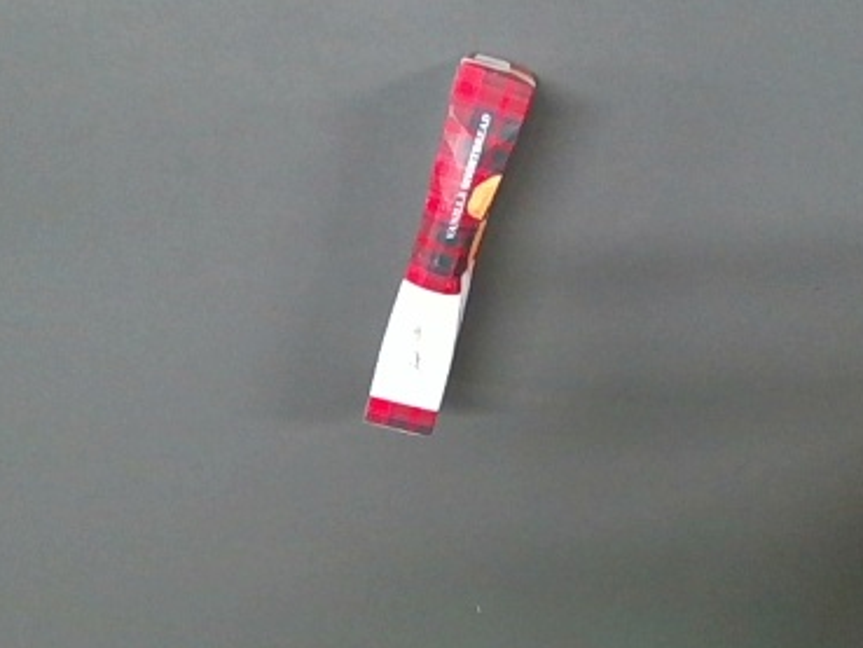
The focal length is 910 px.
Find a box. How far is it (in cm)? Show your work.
Pixel: (450, 251)
Endpoints: (399, 428), (501, 61)
Apparent span = √((501 − 399)² + (428 − 61)²) = 381 px
Real span ≈ 22.6 cm
Distance from the camera = focal length × real span / apparent span = 910 × 22.6 / 381 = 54.0 cm
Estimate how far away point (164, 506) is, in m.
0.67
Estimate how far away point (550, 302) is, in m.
0.61
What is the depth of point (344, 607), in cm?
70.2
